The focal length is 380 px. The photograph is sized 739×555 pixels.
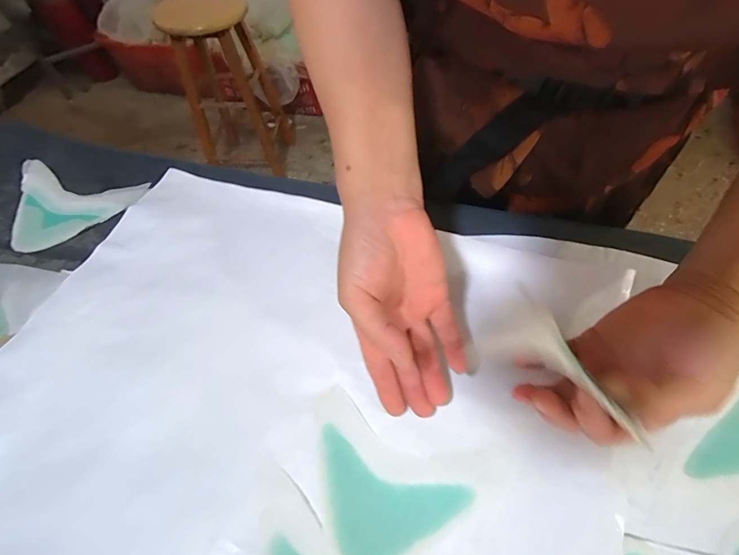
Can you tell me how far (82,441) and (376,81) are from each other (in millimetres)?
356

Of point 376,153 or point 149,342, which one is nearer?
point 376,153

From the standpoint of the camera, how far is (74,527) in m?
0.27

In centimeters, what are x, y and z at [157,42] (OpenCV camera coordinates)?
(-100.5, -111.5, 180.8)

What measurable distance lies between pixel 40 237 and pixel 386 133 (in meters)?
0.44

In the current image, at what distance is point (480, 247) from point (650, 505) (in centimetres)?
24.1

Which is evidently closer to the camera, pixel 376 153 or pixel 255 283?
pixel 376 153

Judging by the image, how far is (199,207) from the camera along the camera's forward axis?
426 mm

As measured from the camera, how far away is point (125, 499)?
27.8cm

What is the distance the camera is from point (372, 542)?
0.26 metres

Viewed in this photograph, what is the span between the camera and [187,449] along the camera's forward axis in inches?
11.63

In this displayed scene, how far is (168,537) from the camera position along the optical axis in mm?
264

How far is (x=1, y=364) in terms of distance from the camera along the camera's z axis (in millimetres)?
321

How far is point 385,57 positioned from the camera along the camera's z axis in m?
0.27

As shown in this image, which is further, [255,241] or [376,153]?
[255,241]

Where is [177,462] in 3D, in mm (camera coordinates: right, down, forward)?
(-147, 141, 290)

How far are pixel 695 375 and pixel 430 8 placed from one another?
310mm

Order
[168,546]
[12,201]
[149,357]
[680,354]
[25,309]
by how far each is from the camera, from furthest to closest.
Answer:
[12,201]
[25,309]
[149,357]
[168,546]
[680,354]

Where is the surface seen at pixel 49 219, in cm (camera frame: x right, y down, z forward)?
(-38.7, -7.1, 46.3)

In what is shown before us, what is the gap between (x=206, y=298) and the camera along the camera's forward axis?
0.38 m

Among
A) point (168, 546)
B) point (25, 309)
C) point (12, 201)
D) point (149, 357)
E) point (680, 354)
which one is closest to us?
point (680, 354)

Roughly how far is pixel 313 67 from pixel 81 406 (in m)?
0.33

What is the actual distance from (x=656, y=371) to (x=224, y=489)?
305 mm
